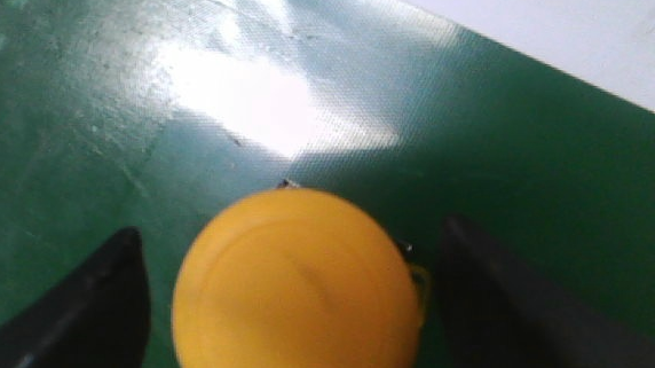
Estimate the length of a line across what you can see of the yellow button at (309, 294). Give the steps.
Physical size ≈ 4.0 cm
Opposite edges: (174, 294), (416, 294)
Size in pixels = 416 − 174 = 242 px
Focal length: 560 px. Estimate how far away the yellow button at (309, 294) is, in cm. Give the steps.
Depth = focal length × physical size / size in pixels = 560 × 4.0 / 242 = 9.3 cm
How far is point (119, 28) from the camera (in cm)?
17.2
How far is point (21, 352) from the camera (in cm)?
7.1
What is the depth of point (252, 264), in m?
0.091
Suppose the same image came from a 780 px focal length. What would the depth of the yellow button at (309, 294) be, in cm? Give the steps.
Depth = focal length × physical size / size in pixels = 780 × 4.0 / 242 = 12.9 cm
